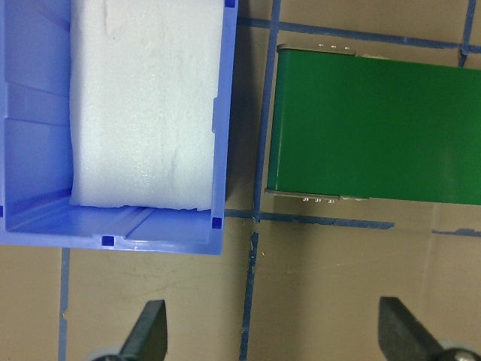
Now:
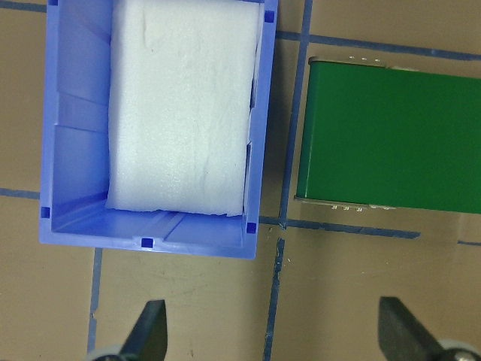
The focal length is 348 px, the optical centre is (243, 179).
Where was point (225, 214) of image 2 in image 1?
[195, 209]
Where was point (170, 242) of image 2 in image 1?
[132, 240]
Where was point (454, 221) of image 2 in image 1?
[427, 211]
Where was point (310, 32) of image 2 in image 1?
[280, 19]
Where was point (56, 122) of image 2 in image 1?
[6, 115]
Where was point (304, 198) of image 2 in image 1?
[275, 190]
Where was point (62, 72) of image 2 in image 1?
[11, 61]
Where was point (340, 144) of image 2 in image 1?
[311, 135]
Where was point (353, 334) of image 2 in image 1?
[329, 326]
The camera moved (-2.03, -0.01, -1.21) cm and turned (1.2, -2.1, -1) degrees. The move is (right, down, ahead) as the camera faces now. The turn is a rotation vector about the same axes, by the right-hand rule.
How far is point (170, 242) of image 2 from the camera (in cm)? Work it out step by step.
Match in image 1: (132, 240)
Lens distortion: small
With the camera's turn undone = (132, 240) rotated by (-1.2, 2.1, 1) degrees = (144, 245)
Disparity in x = 144 − 170 = -26 px
Pixels from centre = 144 − 243 = -99 px
Depth = (focal length × move right − pixels from centre × move ahead) / disparity = (348 × (-2.03) − (-99) × (-1.21)) / (-26) = (-706.44 − 119.79) / (-26) = -826.23 / (-26) = 31.8 cm
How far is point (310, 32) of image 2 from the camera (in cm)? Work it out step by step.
Match in image 1: (280, 19)
Lens distortion: small
With the camera's turn undone = (280, 19) rotated by (-1.2, 2.1, 1) degrees = (295, 28)
Disparity in x = 295 − 310 = -15 px
Pixels from centre = 295 − 243 = 52 px
Depth = (focal length × move right − pixels from centre × move ahead) / disparity = (348 × (-2.03) − 52 × (-1.21)) / (-15) = (-706.44 − (-62.92)) / (-15) = -643.52 / (-15) = 42.9 cm
